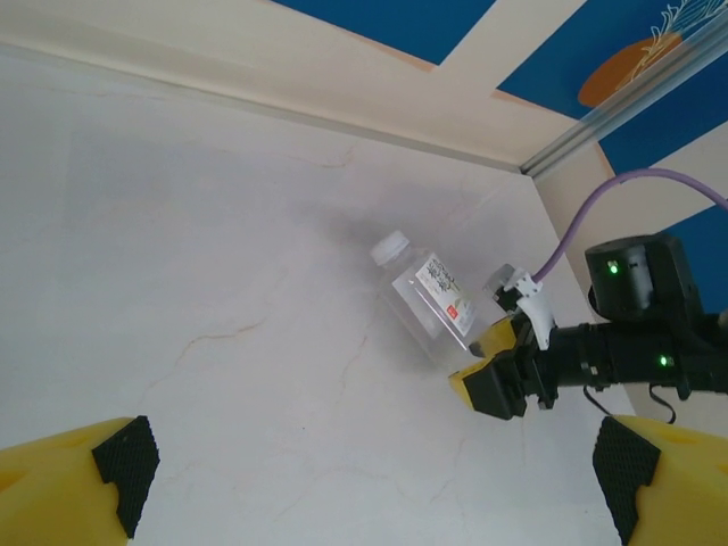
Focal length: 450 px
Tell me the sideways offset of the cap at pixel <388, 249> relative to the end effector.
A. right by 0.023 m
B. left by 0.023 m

A. right by 0.023 m

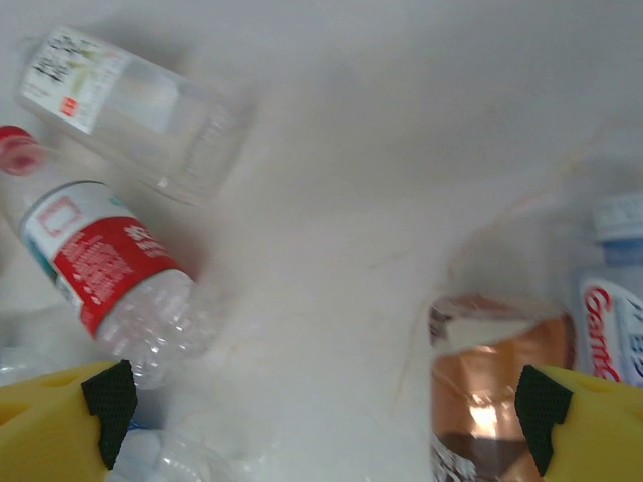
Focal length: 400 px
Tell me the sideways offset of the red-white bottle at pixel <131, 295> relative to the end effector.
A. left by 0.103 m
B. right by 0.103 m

A. left by 0.103 m

